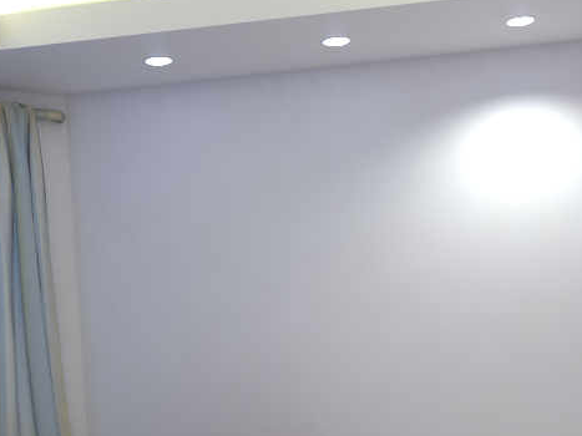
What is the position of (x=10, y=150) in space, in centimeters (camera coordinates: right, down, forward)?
(-132, -31, 526)

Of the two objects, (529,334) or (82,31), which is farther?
(529,334)

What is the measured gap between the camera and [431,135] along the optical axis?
17.4 ft

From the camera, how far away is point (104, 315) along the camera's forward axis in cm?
543

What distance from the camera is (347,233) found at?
17.4 ft

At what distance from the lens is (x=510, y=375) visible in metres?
5.12

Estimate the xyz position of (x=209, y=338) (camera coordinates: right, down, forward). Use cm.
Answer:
(-39, 58, 534)

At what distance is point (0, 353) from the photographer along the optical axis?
505cm

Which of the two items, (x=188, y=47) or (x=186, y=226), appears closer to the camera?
(x=188, y=47)

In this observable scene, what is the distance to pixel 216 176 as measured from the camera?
543 centimetres

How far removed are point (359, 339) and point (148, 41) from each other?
168 centimetres

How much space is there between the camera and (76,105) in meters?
5.58

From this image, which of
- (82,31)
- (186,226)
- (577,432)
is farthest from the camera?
(186,226)

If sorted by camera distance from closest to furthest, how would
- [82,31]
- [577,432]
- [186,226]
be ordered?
[82,31], [577,432], [186,226]

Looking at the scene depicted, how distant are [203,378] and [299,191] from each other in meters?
1.02

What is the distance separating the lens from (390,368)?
5203 mm

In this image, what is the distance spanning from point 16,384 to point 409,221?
6.53 ft

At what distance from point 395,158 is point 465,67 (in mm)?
546

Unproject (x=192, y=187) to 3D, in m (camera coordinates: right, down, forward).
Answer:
(-0.48, -0.15, 5.45)

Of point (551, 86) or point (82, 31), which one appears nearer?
point (82, 31)

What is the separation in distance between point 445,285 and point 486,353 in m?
0.37

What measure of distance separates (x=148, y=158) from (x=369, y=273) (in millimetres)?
1229

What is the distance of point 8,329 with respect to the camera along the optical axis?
5088mm
